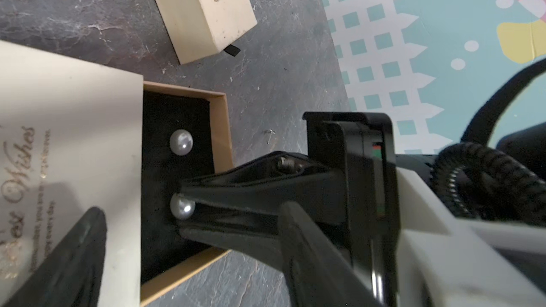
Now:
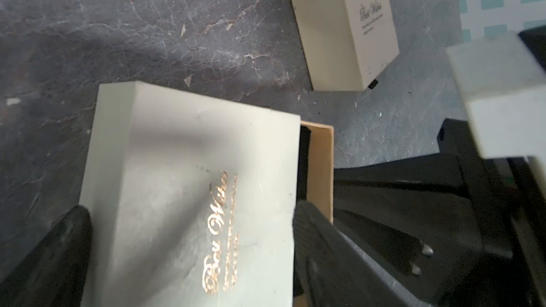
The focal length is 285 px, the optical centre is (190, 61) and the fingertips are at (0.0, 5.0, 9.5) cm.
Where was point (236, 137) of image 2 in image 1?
[49, 91]
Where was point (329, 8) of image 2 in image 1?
out of view
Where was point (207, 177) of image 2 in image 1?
out of view
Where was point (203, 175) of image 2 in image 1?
out of view
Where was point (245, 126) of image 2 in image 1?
[63, 80]
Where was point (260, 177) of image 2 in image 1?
[88, 137]
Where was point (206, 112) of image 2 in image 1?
out of view
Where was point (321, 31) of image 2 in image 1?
[174, 1]
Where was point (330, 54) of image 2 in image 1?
[185, 23]
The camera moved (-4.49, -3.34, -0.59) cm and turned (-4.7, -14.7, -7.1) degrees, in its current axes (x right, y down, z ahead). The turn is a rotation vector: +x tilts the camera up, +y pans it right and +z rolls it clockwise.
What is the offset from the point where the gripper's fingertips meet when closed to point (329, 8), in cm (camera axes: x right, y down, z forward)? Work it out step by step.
Match in image 1: out of view, so can't triangulate
Depth by eye: about 18.7 cm
Right of the camera: about 9.1 cm
Down from the camera: about -3.3 cm
Offset = (right, down, depth) - fingertips = (9.1, -3.3, 18.7) - (0.0, 5.0, 9.5) = (9.1, -8.3, 9.2) cm
Between the fingers? no
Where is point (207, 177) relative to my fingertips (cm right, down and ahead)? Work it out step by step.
Match in image 1: out of view, so can't triangulate
Depth by eye: about 10.4 cm
Right of the camera: about 0.6 cm
Down from the camera: about 4.0 cm
Offset = (right, down, depth) - fingertips = (0.6, 4.0, 10.4) - (0.0, 5.0, 9.5) = (0.6, -1.0, 0.9) cm
Between the fingers? maybe
